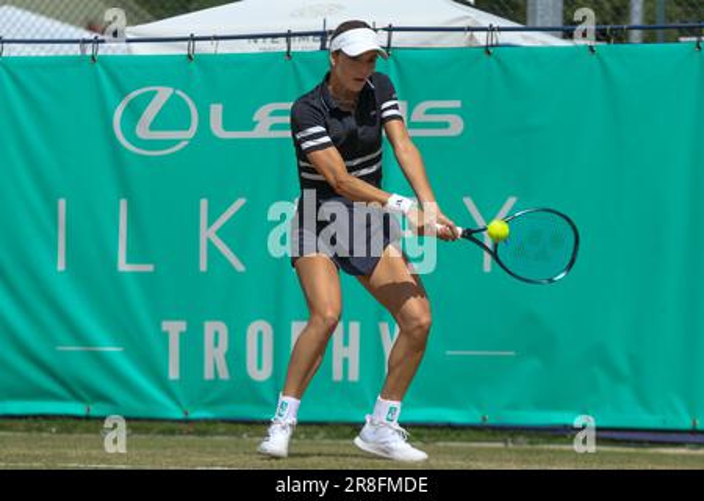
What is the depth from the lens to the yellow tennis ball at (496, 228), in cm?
1285.8
